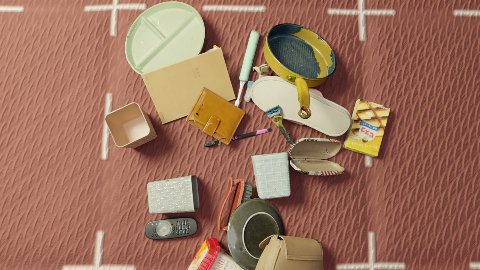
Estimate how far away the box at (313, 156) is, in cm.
87.1
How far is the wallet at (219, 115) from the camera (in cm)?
89.9
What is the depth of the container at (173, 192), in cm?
87.5
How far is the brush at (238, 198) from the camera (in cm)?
88.4
